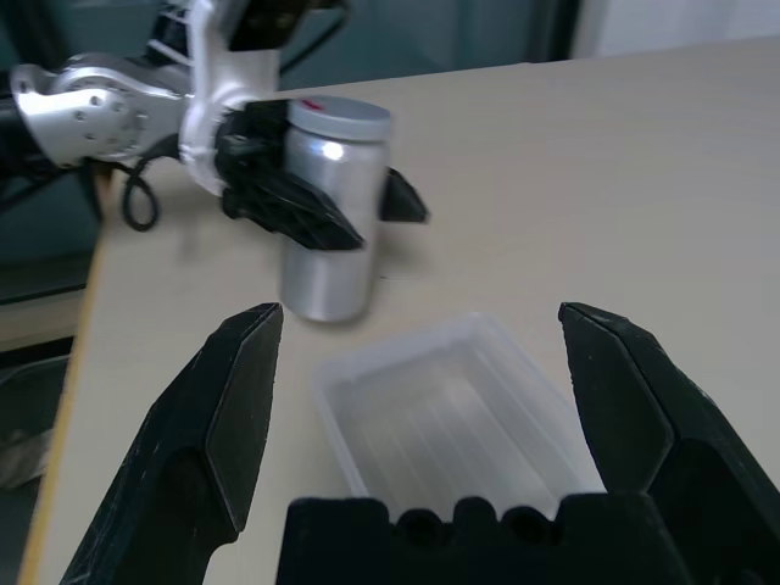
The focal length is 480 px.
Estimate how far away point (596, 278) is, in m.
0.354
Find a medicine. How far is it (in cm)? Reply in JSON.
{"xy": [336, 151], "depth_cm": 25.4}
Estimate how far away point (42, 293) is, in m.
0.941
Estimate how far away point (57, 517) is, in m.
0.223
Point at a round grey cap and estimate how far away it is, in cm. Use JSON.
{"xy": [332, 116], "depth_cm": 24.7}
